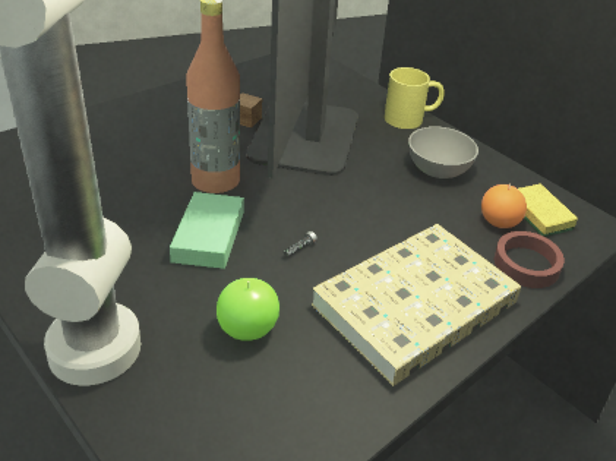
What's the distance to the surface at x=384, y=265 from the camera position (centimeters)? Round it. Spell it out.
ninety-three centimetres
Range to the bottle at x=214, y=106 (centimeters)? Round it. Spell it out.
ninety-eight centimetres
At what distance from the camera does the box at x=207, y=230 appear (centimeters)? Round it. Spell it out.
ninety-seven centimetres
